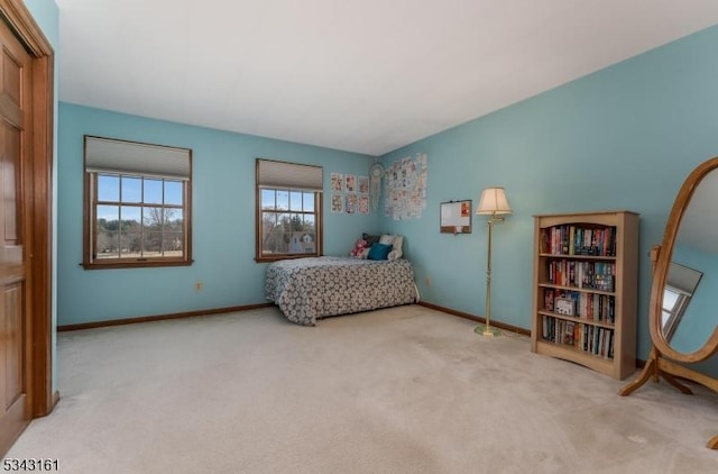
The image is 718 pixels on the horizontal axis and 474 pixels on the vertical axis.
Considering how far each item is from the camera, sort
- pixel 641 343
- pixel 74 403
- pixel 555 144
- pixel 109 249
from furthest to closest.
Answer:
pixel 109 249 → pixel 555 144 → pixel 641 343 → pixel 74 403

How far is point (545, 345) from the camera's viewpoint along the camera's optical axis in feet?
9.12

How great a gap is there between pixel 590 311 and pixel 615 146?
54.4 inches

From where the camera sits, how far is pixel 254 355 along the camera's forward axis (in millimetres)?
2746

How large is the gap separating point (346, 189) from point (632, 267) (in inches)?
149

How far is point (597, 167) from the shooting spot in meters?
2.78

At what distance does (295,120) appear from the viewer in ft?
12.9

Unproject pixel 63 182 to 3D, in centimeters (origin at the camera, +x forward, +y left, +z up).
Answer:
(347, 320, 59)

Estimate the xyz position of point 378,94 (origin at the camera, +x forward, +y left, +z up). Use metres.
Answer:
(3.21, -0.20, 1.42)

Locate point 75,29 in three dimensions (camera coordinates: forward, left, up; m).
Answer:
(2.24, 1.98, 1.45)

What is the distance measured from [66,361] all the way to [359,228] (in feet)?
12.7

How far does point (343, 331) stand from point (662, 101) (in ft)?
11.0

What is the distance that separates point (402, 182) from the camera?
5078mm

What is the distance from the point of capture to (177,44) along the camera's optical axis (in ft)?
7.82

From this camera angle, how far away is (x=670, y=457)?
4.92 feet

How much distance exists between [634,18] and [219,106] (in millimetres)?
3609

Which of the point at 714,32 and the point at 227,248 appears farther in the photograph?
the point at 227,248

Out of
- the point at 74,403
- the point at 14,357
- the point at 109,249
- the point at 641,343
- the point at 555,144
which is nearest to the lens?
the point at 14,357

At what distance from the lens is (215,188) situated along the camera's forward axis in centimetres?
427

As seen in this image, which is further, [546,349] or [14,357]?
[546,349]

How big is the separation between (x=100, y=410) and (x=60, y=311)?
7.53 feet

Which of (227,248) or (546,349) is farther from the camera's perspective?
(227,248)

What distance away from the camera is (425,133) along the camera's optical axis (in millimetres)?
4410
